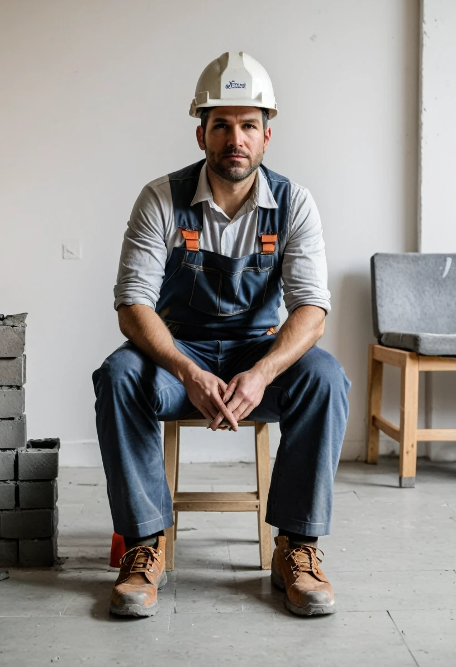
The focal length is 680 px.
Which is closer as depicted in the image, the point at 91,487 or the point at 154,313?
the point at 154,313

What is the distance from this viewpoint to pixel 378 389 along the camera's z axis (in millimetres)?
3165

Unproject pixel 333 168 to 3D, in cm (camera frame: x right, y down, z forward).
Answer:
(50, -78, 318)

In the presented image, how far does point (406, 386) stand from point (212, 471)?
36.9 inches

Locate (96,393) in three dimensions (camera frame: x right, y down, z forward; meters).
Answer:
(-0.33, 0.15, 1.70)

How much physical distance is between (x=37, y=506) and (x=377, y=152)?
7.33 feet

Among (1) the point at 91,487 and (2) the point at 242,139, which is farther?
(1) the point at 91,487

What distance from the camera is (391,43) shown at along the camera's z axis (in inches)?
124

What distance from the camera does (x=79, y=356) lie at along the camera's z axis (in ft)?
10.3

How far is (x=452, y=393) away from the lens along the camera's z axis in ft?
10.6

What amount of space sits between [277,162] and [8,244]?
1305 millimetres

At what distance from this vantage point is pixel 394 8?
3134 mm

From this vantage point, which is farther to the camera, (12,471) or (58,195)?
(58,195)

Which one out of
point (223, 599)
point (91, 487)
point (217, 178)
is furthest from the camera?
point (91, 487)

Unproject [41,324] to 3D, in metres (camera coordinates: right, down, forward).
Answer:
(-0.87, -0.04, 3.14)

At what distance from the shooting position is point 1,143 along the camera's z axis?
308cm

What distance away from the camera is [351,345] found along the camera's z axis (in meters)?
3.25

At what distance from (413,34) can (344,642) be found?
2.74 m

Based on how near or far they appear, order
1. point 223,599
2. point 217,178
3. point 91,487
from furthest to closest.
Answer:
point 91,487
point 217,178
point 223,599

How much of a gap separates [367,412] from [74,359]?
1410 mm

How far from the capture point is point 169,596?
5.54 ft

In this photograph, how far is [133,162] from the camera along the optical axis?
123 inches

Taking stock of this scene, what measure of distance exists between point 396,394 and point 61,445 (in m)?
1.61
